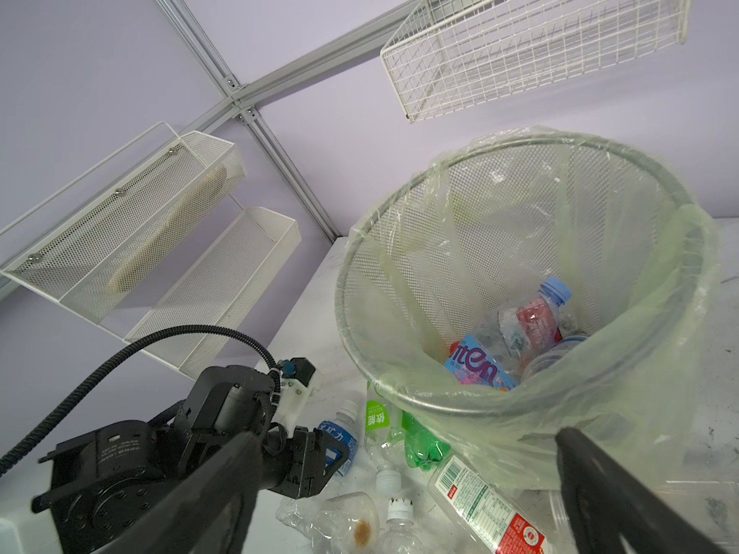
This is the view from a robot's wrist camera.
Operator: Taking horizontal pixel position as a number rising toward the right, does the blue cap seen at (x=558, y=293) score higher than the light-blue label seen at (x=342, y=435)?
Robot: yes
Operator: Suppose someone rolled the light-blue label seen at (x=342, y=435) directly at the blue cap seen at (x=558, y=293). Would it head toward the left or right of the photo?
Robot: right
